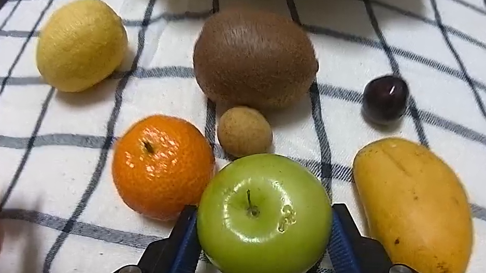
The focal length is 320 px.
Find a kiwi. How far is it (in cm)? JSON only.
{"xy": [254, 60], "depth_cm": 14.3}
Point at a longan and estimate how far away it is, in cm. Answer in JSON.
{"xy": [245, 132], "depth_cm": 14.7}
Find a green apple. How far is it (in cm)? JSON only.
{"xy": [265, 218], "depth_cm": 9.7}
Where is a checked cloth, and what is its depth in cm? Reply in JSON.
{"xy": [441, 42], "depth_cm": 20.5}
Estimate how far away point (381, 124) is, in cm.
17.3
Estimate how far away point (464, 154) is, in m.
0.161
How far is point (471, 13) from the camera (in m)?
0.224
